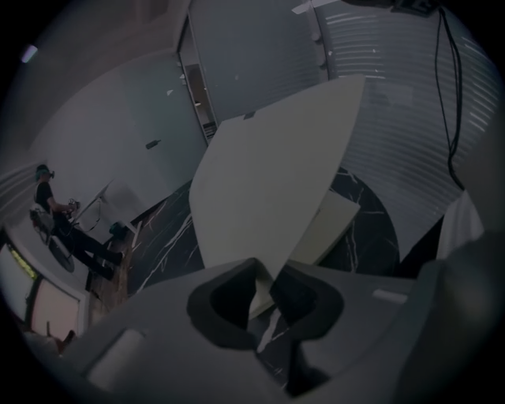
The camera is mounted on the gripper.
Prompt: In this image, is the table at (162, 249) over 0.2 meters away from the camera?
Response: Yep

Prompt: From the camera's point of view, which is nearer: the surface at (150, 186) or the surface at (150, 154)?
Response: The surface at (150, 154)

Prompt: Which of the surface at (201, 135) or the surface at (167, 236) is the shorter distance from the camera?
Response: The surface at (167, 236)

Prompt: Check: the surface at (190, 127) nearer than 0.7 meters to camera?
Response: Nope

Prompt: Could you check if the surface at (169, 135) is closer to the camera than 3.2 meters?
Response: Yep

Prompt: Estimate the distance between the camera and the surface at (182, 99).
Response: 1.22 meters

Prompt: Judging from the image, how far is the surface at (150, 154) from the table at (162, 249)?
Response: 1.74 meters

